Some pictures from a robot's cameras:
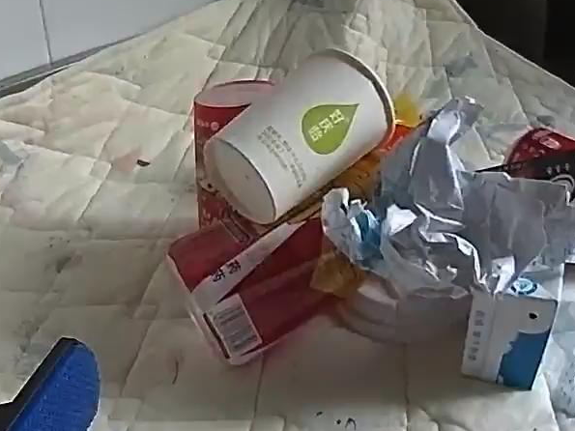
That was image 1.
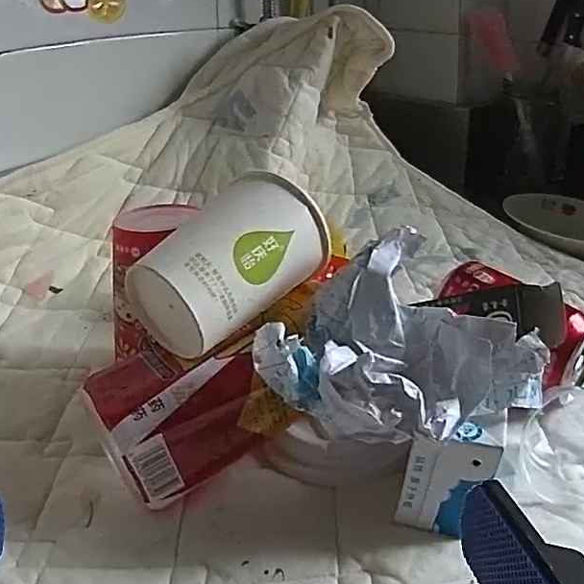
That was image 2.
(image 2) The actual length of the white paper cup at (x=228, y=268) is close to 10 cm.
